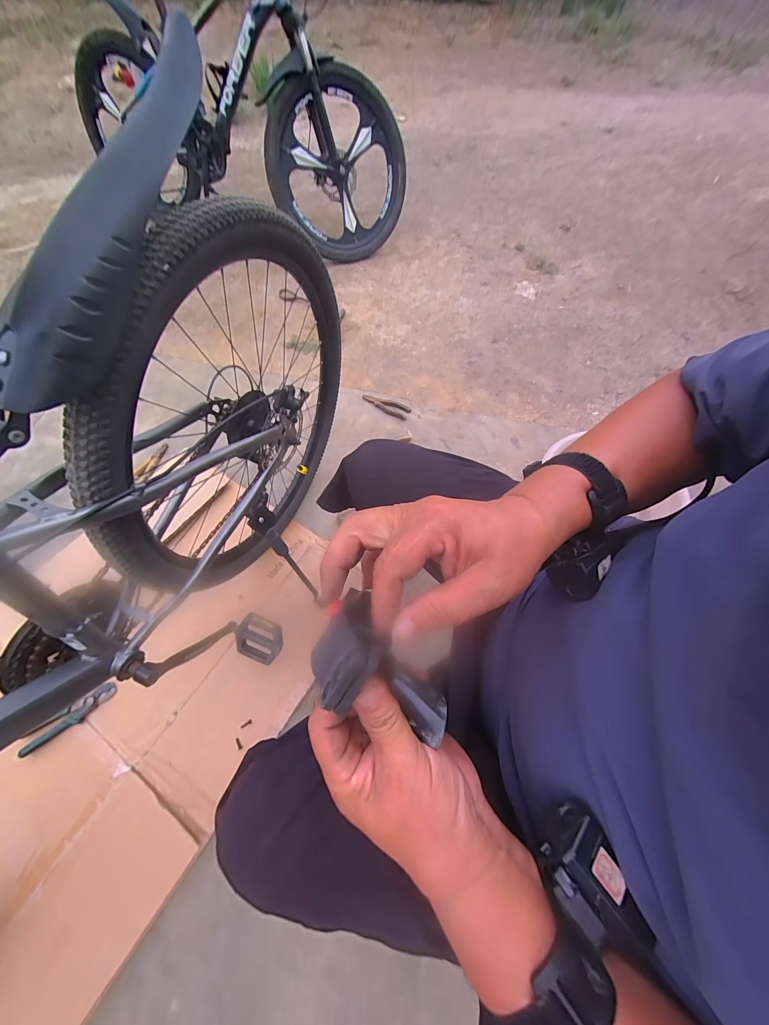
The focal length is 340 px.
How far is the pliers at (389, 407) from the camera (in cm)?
109.2
